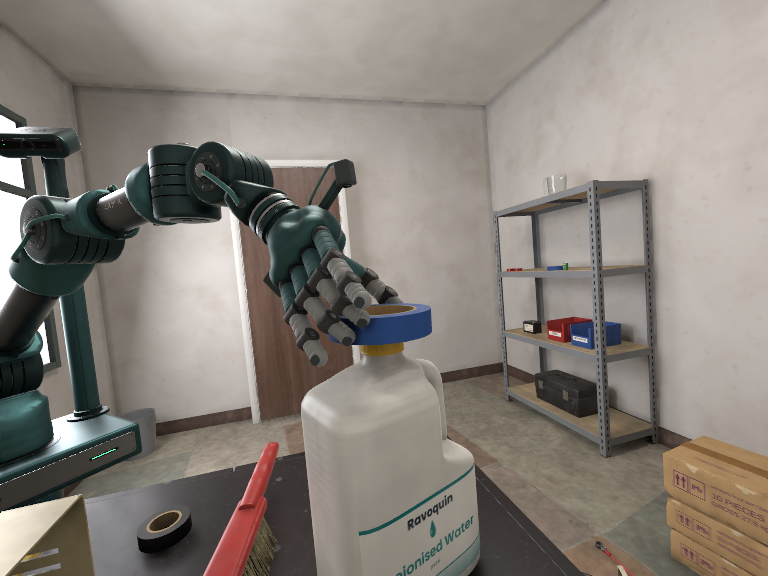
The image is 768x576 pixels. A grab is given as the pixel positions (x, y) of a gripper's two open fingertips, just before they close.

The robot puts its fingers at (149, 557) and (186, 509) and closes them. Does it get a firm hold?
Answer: Yes

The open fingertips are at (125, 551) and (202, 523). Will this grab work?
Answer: Yes

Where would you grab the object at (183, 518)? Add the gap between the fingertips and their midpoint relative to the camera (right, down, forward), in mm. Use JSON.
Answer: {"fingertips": [[128, 548], [200, 516]], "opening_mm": 83, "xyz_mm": [-298, 333, 464]}

